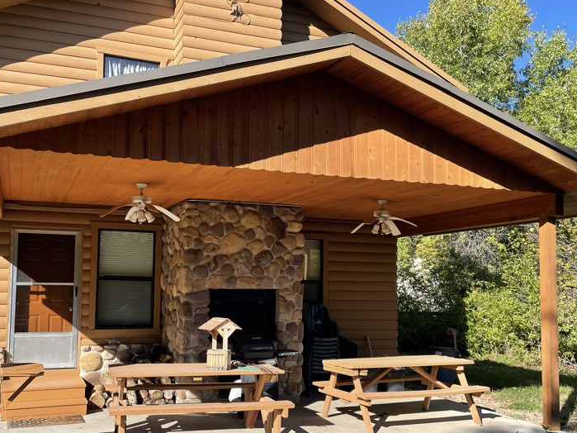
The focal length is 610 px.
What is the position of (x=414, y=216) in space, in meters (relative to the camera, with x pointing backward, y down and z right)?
(-9.77, 0.01, 2.00)

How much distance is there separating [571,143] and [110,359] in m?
16.1

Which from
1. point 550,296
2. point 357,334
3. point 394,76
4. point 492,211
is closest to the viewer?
point 394,76

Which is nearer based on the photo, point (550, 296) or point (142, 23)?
point (550, 296)

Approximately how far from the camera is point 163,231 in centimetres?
863

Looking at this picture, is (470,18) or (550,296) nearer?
(550,296)

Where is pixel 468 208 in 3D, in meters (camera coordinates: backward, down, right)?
(-8.59, -0.11, 2.50)

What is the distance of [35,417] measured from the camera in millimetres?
7003

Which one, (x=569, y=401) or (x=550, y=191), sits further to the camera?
(x=569, y=401)

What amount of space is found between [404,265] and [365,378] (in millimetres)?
8558

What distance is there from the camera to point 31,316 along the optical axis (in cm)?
806

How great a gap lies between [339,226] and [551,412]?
4392 millimetres

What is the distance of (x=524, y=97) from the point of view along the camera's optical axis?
81.3ft

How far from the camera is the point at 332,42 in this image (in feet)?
18.2

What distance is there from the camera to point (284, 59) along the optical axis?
534 cm

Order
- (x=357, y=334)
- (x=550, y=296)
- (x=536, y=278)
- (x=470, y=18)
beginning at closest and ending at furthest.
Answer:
(x=550, y=296) → (x=357, y=334) → (x=536, y=278) → (x=470, y=18)

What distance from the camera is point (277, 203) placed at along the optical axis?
795 centimetres

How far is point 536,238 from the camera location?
543 inches

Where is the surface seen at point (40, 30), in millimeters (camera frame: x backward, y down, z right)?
(-7930, -2420, -3235)

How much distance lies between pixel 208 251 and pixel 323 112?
100 inches

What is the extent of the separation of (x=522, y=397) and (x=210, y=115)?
6.25m

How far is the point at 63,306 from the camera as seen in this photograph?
26.9 feet

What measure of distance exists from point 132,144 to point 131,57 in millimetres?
3755
